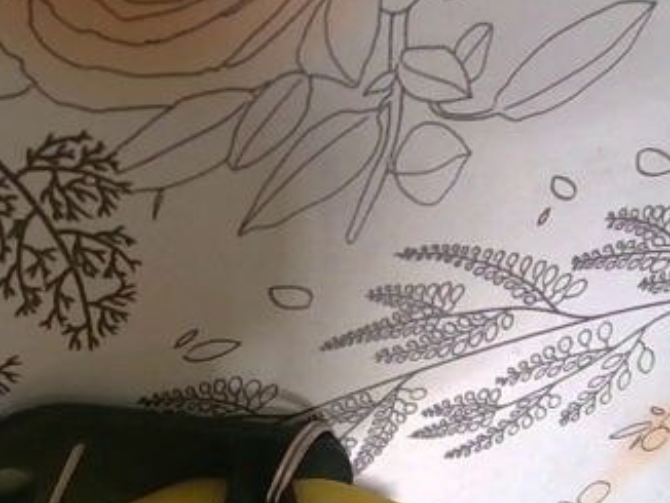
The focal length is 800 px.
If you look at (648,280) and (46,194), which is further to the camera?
(648,280)

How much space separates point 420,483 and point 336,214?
4.7 cm

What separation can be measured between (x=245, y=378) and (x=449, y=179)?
32 millimetres

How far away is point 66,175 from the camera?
0.070m

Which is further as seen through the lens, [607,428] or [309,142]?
[607,428]

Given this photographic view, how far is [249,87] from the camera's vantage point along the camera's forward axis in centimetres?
7.4

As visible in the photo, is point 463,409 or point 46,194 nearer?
point 46,194

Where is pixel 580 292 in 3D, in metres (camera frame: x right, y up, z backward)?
(0.031, -0.005, -0.107)

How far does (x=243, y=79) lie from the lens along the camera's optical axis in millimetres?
73

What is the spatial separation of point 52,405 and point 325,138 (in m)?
0.040

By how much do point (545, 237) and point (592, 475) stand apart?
49 mm

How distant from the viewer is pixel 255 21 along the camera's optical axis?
7.1 cm

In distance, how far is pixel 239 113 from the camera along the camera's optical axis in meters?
0.075

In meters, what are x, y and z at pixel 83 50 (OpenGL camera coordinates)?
(-0.021, 0.017, -0.066)

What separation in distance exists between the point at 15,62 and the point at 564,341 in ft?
0.257

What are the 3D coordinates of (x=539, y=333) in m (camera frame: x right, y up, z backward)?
(0.026, -0.011, -0.107)

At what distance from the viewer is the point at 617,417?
124 millimetres

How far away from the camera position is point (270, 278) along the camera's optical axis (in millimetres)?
85

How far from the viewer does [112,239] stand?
0.247 ft

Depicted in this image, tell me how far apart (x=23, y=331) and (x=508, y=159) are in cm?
5.5

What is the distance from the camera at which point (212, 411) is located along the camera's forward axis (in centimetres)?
9.1
